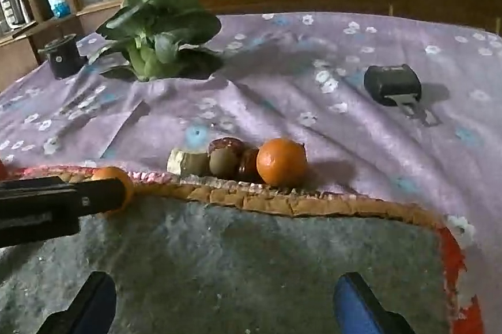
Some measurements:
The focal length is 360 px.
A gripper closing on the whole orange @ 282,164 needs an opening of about 34 mm.
